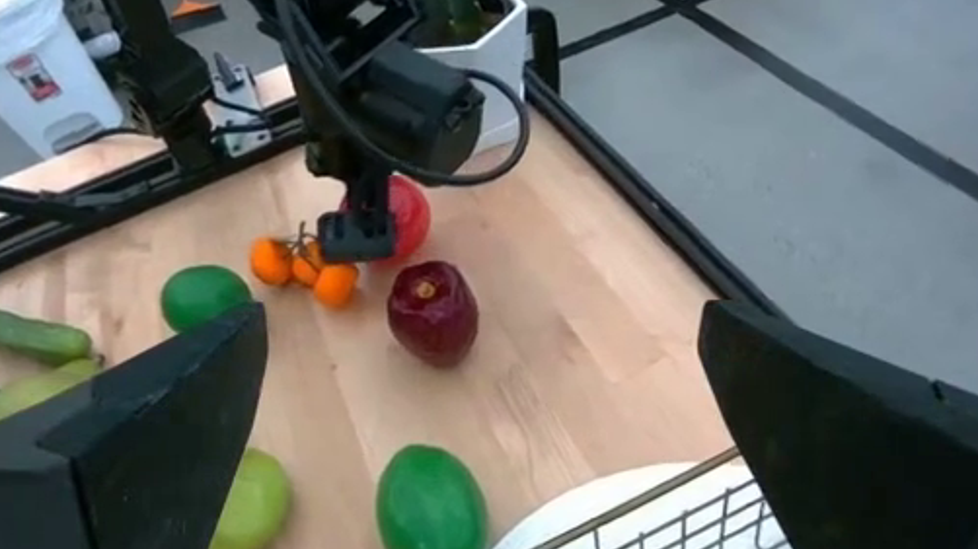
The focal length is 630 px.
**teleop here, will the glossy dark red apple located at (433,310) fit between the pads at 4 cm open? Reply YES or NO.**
NO.

